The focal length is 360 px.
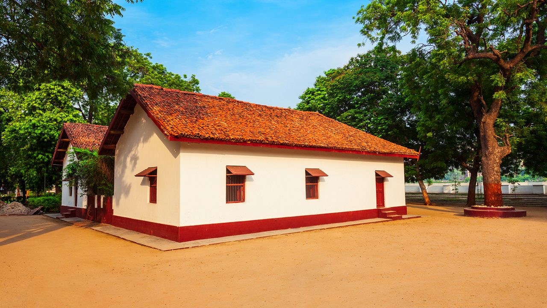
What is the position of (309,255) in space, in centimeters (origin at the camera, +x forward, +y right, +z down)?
(859, 86, 244)

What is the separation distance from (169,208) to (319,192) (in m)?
6.00

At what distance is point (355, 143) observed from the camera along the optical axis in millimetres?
15938

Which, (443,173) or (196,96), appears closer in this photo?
(196,96)

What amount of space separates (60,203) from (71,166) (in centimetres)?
958

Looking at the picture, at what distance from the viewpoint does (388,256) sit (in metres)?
8.37

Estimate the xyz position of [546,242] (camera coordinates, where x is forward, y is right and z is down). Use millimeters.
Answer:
(9953, 7657, 2472)

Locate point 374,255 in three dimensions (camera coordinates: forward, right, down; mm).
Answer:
(8492, 2426, 2416)

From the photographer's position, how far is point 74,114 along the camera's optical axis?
27922mm

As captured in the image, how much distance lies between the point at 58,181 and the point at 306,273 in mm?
26775

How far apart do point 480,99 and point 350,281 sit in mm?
16787

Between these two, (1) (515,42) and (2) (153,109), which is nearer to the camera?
(2) (153,109)

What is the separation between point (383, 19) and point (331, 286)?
17347 millimetres

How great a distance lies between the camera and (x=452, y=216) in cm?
1814

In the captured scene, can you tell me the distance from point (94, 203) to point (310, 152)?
11150 millimetres

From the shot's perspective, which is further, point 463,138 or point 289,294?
point 463,138

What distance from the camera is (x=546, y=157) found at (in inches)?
848

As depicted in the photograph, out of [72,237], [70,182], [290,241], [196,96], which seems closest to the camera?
[290,241]

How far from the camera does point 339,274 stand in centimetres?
677

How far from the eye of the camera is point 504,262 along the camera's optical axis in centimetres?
753

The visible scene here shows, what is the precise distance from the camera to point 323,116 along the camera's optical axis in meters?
20.1

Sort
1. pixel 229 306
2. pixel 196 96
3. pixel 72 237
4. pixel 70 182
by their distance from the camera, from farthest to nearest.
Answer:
1. pixel 70 182
2. pixel 196 96
3. pixel 72 237
4. pixel 229 306

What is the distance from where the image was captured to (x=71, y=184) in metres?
18.3
